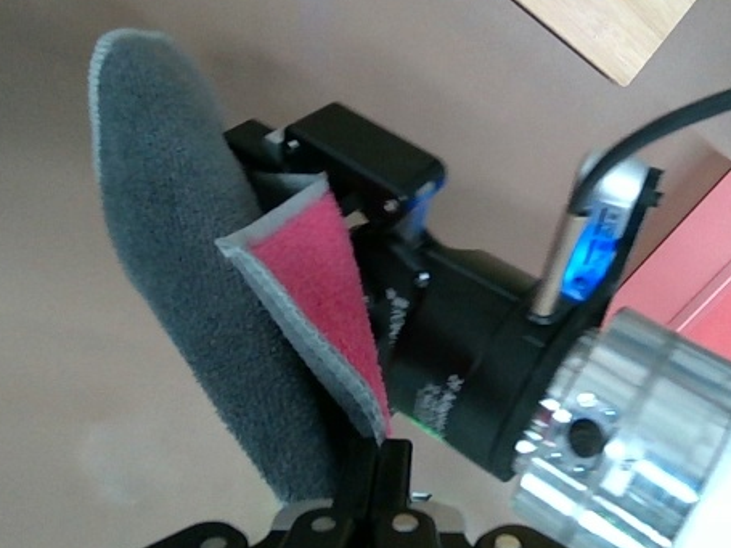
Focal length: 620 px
**The spot at [712, 217] to the spot at [585, 240], how far?
(1) 41.7 centimetres
(2) 61.6 centimetres**
2

**Along the viewing direction, how far away is the spot at [196, 351]?
(1) 16.6 centimetres
(2) 30.0 centimetres**
1

**Distance of the spot at [585, 240] from the lens?
(1) 21.5 centimetres
(2) 10.5 centimetres
(3) 5.1 centimetres
(4) 44.1 centimetres**
1

**Tell me how far into the scene the spot at [362, 494] sits, measured from the camera.
(1) 7.2 centimetres
(2) 13.4 centimetres**
2

